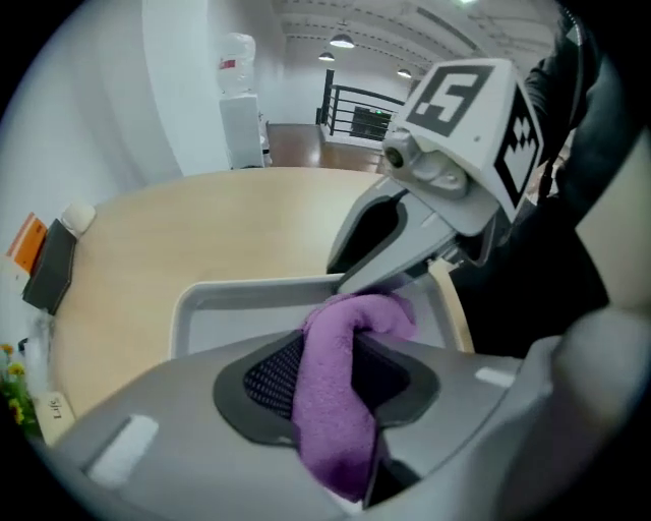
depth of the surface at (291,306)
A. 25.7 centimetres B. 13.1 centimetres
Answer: B
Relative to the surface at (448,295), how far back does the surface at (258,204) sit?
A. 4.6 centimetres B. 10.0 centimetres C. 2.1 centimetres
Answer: A
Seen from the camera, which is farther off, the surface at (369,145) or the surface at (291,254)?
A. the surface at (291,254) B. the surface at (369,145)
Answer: B
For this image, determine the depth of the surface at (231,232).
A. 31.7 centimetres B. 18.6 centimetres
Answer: B
